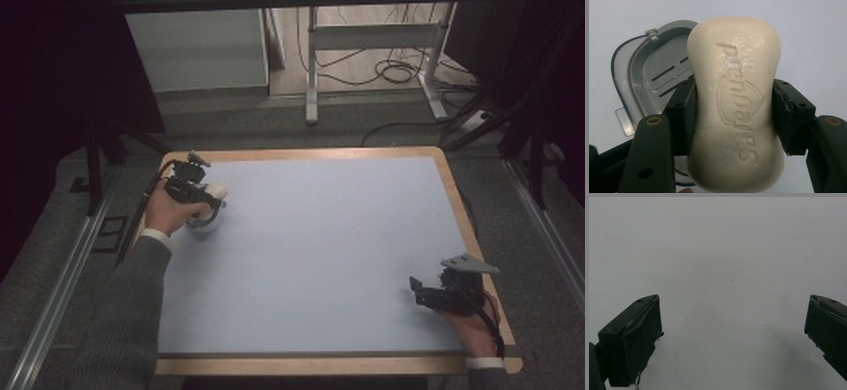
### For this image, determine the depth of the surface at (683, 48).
Approx. 6.0 inches.

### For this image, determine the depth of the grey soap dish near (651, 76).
Approx. 6.2 inches.

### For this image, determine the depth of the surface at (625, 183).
Approx. 1.9 inches.

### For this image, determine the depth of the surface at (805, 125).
Approx. 3.0 inches.

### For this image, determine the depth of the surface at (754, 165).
Approx. 3.3 inches.

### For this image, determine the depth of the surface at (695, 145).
Approx. 3.6 inches.

